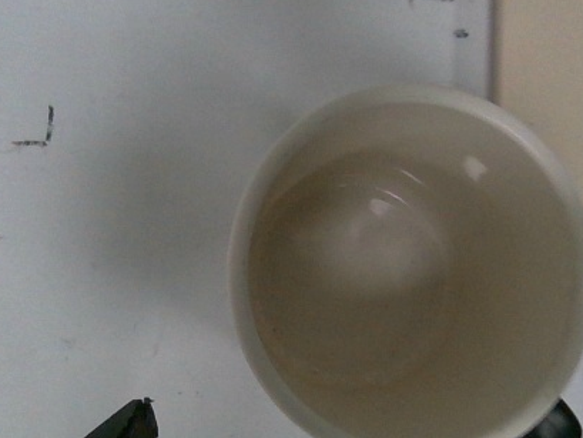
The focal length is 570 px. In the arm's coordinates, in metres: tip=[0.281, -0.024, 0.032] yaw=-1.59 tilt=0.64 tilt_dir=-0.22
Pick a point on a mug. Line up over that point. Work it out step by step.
Mug: at (412, 251)
Going straight down, the gripper lands at: (293, 361)
Offset right in the picture ≈ 0.044 m
Offset up in the picture ≈ 0.043 m
Picture right, in the arm's axes = (cos(yaw), sin(yaw)) = (cos(-1.59), sin(-1.59)) = (-0.019, -1.000)
Picture up, in the arm's axes = (-sin(yaw), cos(yaw)) = (1.000, -0.019)
Move = offset right × picture right + offset up × picture up = 0.044 × (-0.019, -1.000) + 0.043 × (1.000, -0.019) = (0.042, -0.045) m
Goal = tip + move = (0.281, -0.024) + (0.042, -0.045) = (0.323, -0.069) m
Distance to move = √(0.042² + (-0.045)²) = 0.062 m
Lined up before moving (within 0.02 m)? 0.062 ≥ 0.02, so no
